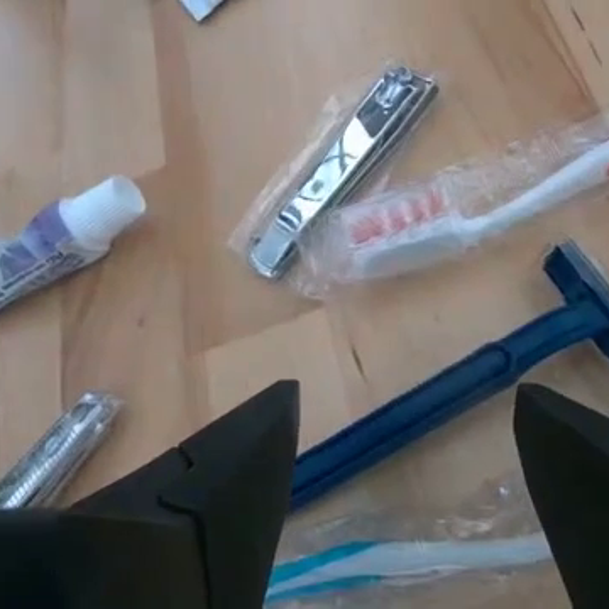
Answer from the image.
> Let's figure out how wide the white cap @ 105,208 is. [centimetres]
1.7 centimetres.
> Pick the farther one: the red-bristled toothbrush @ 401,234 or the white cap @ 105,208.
The white cap.
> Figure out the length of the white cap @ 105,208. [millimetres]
25 millimetres.
